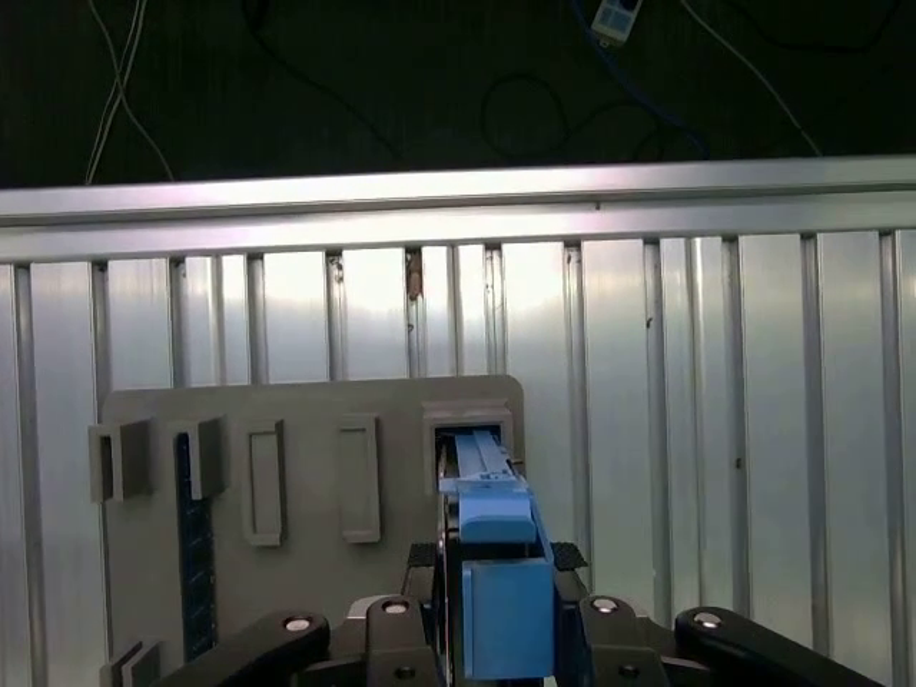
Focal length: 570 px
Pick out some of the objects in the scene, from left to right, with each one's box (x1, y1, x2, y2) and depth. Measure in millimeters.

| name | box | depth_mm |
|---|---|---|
| gray plastic holder board | [89, 376, 524, 673] | 274 |
| dark blue strip | [175, 434, 216, 661] | 261 |

